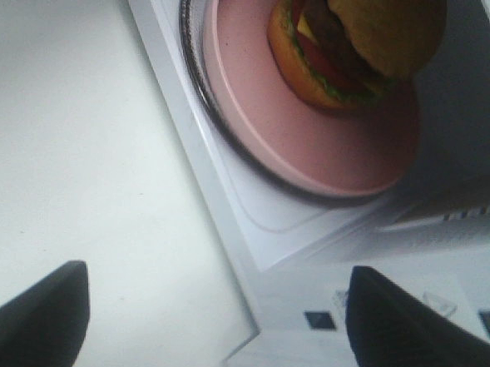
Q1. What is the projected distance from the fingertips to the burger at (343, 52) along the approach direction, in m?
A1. Looks like 0.184 m.

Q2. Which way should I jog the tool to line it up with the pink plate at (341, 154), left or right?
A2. That's right.

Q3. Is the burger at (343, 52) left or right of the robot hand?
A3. I'd say right.

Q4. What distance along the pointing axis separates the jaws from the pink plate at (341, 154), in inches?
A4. 7.8 in from the fingertips.

